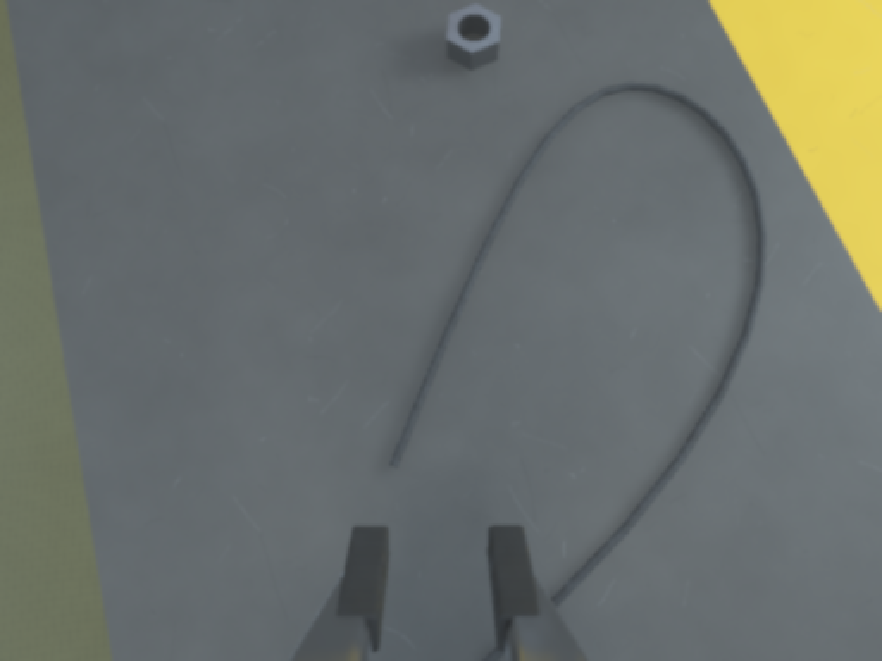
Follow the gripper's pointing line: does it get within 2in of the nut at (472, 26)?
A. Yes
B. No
B

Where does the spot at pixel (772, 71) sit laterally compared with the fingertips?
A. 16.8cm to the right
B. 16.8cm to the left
A

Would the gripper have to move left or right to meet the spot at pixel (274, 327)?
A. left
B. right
A

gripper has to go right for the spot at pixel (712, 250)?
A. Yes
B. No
A

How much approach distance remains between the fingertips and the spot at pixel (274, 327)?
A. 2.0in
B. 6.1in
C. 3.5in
B

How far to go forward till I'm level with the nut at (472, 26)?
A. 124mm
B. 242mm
B

